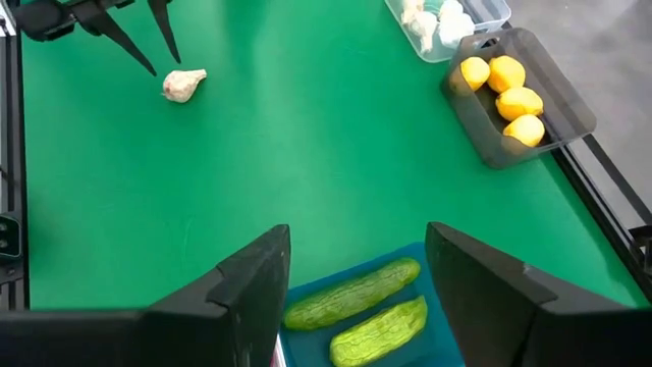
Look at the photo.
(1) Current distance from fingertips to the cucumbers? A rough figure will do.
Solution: approx 275 millimetres
